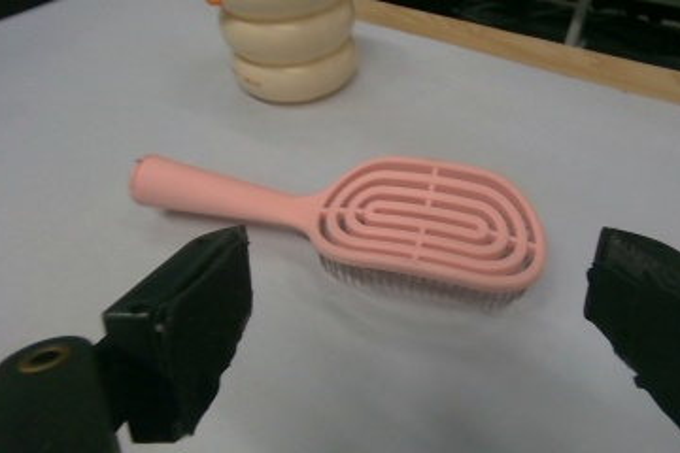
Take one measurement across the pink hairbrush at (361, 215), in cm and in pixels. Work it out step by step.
Actual size ≈ 21.9 cm
Endpoints: (130, 176), (544, 246)
Size in pixels = √((544 - 130)² + (246 - 176)²) = 420 px
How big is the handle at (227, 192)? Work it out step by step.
Actual size ≈ 10.0 cm
Endpoints: (132, 177), (312, 207)
Size in pixels = √((312 - 132)² + (207 - 177)²) = 182 px
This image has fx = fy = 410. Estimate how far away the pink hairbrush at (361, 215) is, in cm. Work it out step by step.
Distance = focal length × actual size / size in pixels = 410 × 21.9 / 420 = 21.4 cm
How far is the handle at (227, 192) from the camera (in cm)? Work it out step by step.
Distance = focal length × actual size / size in pixels = 410 × 10.0 / 182 = 22.5 cm
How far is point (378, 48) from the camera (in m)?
0.38
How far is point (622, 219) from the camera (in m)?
0.24
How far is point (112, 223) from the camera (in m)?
0.25
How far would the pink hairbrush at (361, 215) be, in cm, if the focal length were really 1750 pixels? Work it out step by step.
Distance = focal length × actual size / size in pixels = 1750 × 21.9 / 420 = 91.2 cm
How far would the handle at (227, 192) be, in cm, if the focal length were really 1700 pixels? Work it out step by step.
Distance = focal length × actual size / size in pixels = 1700 × 10.0 / 182 = 93.4 cm
